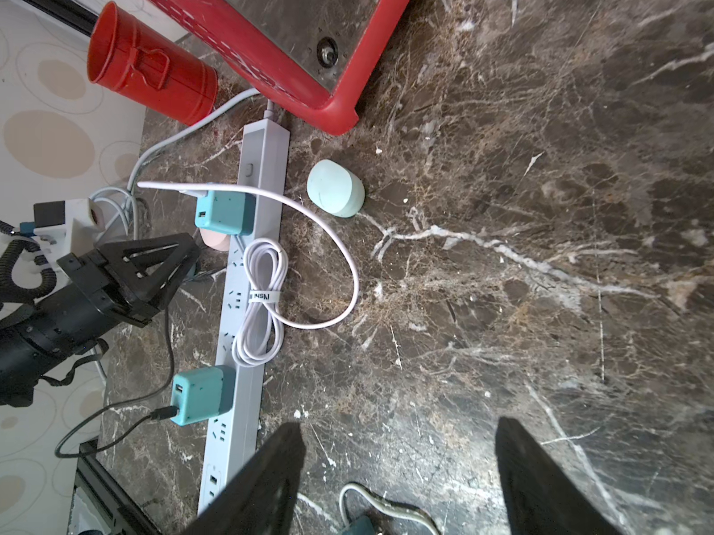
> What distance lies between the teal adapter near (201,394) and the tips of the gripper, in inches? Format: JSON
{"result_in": 10.4}
